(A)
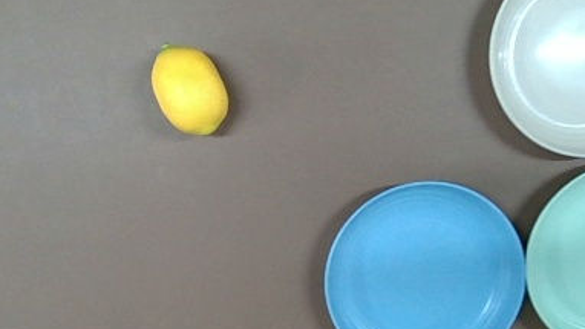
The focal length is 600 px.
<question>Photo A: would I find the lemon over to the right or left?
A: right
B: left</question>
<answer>B</answer>
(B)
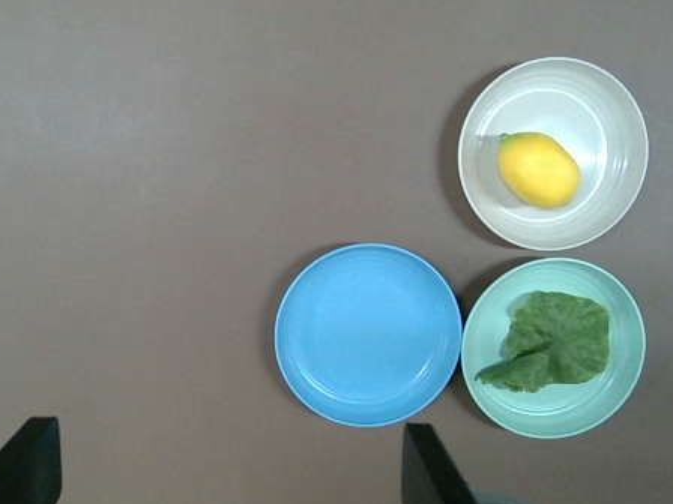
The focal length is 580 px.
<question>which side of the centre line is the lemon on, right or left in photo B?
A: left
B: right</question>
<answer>B</answer>
